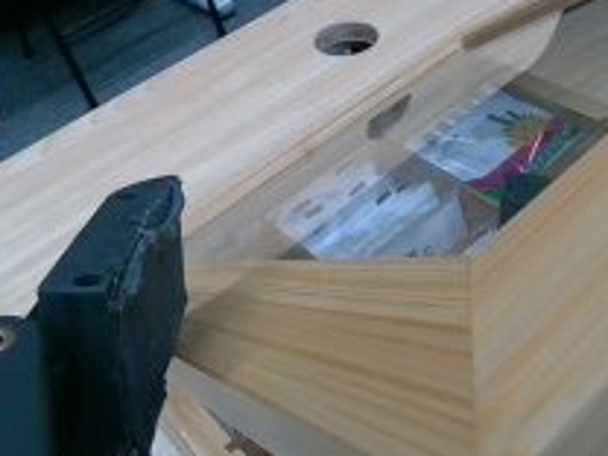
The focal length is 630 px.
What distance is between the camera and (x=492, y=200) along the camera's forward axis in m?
0.26

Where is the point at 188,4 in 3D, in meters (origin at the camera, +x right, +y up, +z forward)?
(-0.357, 0.692, 1.966)

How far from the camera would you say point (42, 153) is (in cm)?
44.1

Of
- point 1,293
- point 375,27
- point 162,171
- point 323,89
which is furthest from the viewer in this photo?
point 375,27

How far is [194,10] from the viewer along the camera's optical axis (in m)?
1.93

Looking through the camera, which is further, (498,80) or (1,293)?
(1,293)

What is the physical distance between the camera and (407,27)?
1.606ft

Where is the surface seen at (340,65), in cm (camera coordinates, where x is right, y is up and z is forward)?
(2.7, 11.9, 46.6)

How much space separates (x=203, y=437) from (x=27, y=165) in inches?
11.96

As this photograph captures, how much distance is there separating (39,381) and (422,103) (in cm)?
25.8

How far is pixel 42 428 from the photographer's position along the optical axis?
0.06 meters

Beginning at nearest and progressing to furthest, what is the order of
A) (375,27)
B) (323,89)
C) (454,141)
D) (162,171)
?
1. (454,141)
2. (162,171)
3. (323,89)
4. (375,27)

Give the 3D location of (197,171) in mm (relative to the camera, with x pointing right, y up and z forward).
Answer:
(-68, 36, 405)

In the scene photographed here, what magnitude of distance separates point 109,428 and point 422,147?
229 mm

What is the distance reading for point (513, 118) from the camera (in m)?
0.29

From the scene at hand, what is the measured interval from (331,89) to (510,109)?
6.91 inches

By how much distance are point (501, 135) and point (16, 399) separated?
0.26 meters

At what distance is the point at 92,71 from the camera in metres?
1.77

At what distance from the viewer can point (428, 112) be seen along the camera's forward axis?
0.30 meters

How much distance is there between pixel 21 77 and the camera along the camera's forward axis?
1.80 m

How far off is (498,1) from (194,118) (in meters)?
0.26

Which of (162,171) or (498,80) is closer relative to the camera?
(498,80)

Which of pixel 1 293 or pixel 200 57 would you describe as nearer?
pixel 1 293
